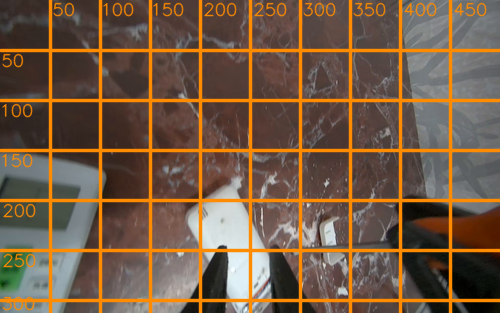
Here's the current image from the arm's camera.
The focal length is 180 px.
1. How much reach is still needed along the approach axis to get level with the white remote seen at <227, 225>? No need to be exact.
approximately 6 cm
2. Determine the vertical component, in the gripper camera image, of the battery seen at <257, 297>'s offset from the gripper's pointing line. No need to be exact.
12 cm down
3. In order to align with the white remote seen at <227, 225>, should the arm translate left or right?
left
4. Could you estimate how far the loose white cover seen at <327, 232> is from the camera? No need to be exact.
approximately 26 cm
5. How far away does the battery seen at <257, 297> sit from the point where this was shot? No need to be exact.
approximately 18 cm
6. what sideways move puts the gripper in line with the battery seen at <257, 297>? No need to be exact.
1 cm to the right
